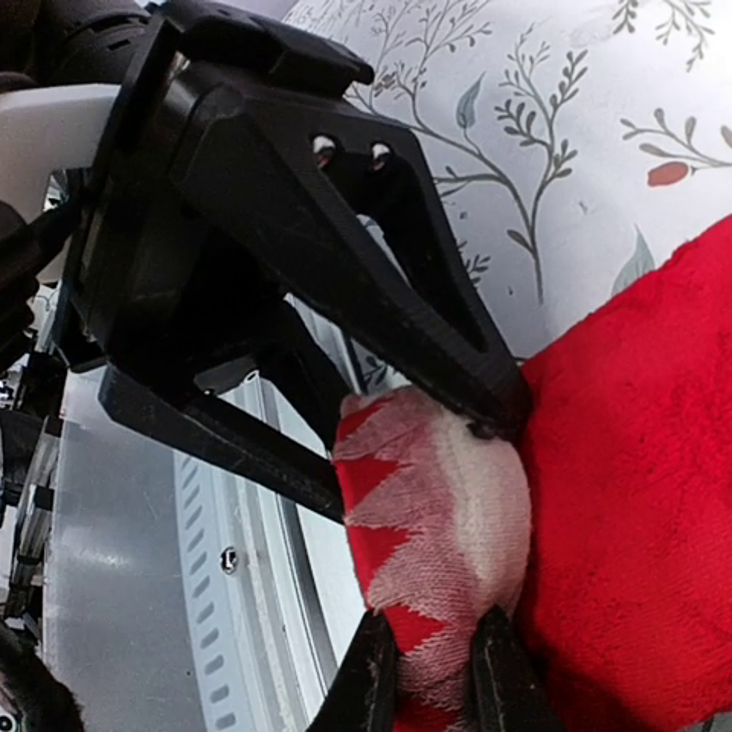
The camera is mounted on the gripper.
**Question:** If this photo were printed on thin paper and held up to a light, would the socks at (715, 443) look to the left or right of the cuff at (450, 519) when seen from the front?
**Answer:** Right

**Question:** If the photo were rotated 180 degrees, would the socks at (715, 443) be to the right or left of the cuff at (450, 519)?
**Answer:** Left

